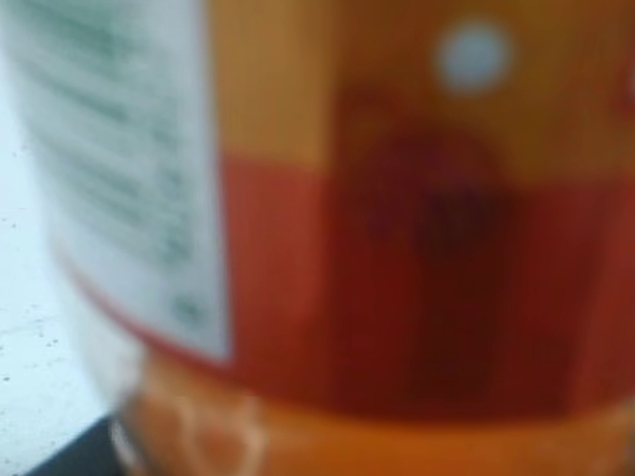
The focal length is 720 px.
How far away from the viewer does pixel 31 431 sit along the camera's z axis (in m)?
0.151

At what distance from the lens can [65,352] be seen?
166mm

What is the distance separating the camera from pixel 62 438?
14.9 cm

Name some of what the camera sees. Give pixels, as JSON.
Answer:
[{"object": "bottle", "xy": [454, 248]}]

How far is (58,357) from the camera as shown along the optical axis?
0.165 meters

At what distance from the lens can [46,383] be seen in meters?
0.159

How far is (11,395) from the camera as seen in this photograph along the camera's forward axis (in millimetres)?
157

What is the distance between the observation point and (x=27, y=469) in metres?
0.144

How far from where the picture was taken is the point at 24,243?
0.193 metres
